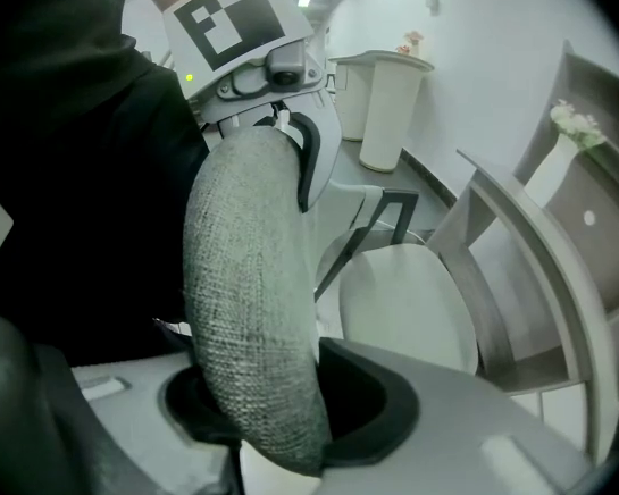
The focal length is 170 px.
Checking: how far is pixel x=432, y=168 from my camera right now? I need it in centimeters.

112.5

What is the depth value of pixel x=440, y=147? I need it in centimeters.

99.8

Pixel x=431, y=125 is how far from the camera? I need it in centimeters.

102.3

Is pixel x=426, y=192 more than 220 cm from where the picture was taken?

Nope

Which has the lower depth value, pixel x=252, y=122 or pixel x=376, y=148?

pixel x=252, y=122

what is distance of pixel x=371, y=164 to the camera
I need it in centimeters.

121.2

